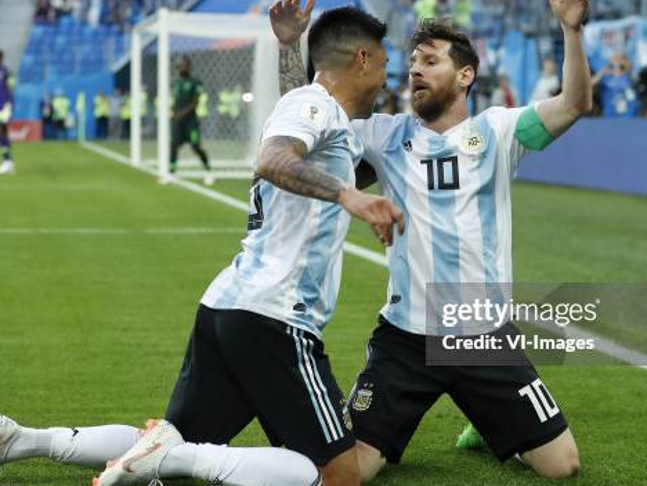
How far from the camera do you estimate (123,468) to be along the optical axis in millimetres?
4922

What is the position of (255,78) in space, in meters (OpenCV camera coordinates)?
(-1.34, -3.21, 28.91)

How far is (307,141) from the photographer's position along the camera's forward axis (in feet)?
15.5

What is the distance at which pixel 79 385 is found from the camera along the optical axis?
7.38m

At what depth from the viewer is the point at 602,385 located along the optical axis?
752 centimetres

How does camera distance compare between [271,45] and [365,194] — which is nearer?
[365,194]

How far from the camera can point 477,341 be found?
554cm

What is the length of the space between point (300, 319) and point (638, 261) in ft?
28.2

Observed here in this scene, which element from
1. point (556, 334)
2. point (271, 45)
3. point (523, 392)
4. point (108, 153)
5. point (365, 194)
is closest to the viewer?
point (365, 194)

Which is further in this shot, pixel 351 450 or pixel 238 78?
pixel 238 78

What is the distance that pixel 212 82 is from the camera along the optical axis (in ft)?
103

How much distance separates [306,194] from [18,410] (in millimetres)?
2720

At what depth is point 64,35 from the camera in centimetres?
5339

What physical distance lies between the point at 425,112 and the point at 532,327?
265 cm

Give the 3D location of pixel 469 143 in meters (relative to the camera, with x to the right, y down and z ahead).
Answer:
(0.55, -0.38, 5.61)

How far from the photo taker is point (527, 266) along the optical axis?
12489 mm

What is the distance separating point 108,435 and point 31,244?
9577mm

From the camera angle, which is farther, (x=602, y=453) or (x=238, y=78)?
(x=238, y=78)

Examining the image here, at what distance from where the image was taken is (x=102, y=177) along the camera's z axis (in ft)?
86.6

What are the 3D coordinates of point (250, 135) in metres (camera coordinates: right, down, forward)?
(-1.44, -2.13, 29.28)

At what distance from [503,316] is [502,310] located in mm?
22

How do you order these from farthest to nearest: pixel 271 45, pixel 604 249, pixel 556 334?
pixel 271 45 > pixel 604 249 > pixel 556 334

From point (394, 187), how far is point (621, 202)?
15477mm
